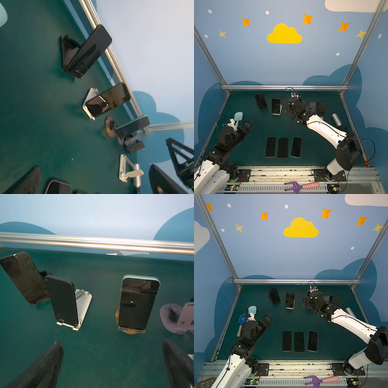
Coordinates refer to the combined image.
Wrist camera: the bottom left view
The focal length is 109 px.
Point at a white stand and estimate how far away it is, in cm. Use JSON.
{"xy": [84, 303], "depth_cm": 35.7}
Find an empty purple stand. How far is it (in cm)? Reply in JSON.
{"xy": [189, 319], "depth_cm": 26.7}
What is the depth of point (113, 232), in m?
0.422
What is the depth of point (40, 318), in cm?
34.8
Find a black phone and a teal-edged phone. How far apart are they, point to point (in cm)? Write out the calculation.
Black phone: pixel (23, 277), depth ≈ 31.8 cm
Teal-edged phone: pixel (138, 303), depth ≈ 22.9 cm
Gap across the image ≈ 31.8 cm
Depth gap = 31.8 - 22.9 = 8.9 cm
Straight-line distance = √(gap across the image² + depth gap²) = √(31.8² + 8.9²) = 33.0 cm
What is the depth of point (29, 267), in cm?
31.3
